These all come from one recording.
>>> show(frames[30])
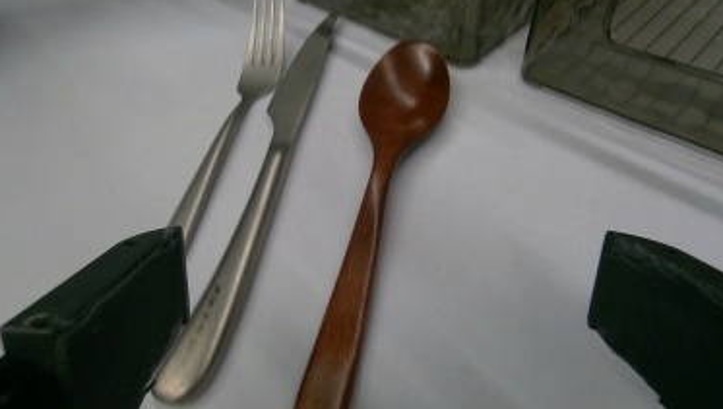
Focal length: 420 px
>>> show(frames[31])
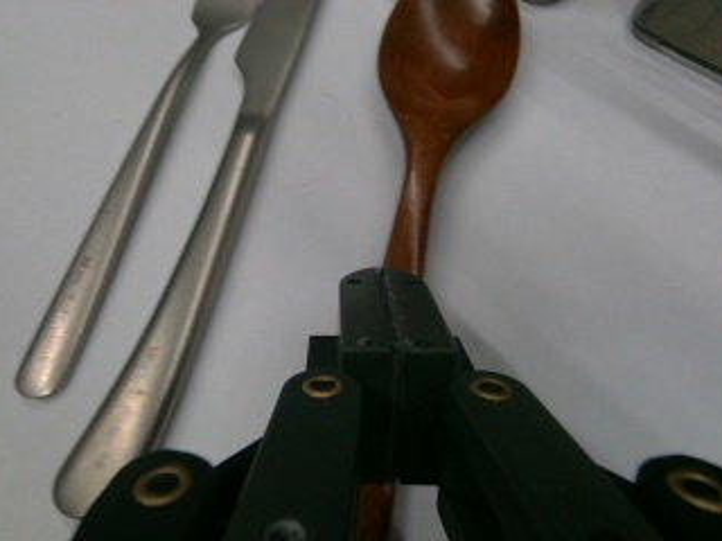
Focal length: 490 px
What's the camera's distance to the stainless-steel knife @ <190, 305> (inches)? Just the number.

4.9

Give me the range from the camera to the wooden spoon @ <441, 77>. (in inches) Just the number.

5.6

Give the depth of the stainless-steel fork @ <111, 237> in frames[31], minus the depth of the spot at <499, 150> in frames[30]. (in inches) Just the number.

-2.0

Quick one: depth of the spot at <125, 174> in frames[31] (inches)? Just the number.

5.7

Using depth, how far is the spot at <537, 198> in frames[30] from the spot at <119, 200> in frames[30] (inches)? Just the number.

7.1

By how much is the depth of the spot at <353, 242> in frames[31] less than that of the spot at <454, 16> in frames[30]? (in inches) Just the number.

3.0

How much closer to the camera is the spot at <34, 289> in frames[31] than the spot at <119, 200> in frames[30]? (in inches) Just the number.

2.2

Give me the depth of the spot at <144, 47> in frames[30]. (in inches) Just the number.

10.8

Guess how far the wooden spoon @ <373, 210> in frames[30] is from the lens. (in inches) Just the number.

6.4

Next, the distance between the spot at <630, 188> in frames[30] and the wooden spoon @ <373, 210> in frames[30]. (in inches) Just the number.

3.9

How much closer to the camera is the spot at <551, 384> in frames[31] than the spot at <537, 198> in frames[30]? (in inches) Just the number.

2.1

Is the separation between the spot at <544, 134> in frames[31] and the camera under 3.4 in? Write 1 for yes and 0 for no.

0

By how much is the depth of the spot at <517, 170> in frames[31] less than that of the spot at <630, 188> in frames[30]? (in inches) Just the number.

1.0

